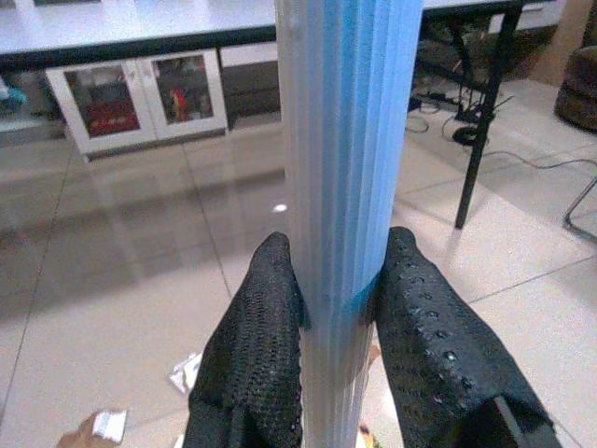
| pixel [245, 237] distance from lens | 123.4 cm. |
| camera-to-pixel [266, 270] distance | 7.6 cm. |
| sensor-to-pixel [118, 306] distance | 101.5 cm. |
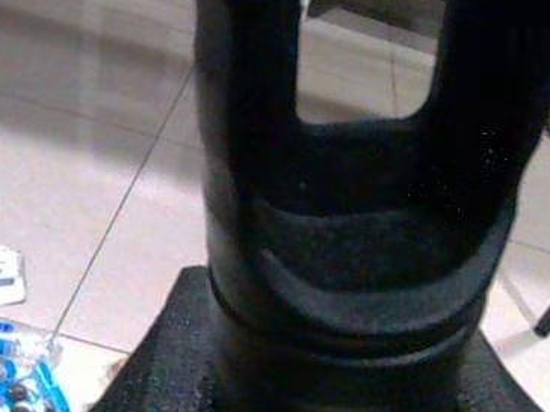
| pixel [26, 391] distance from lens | 74.2 cm. |
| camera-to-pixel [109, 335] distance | 84.6 cm. |
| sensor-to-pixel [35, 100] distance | 121.4 cm. |
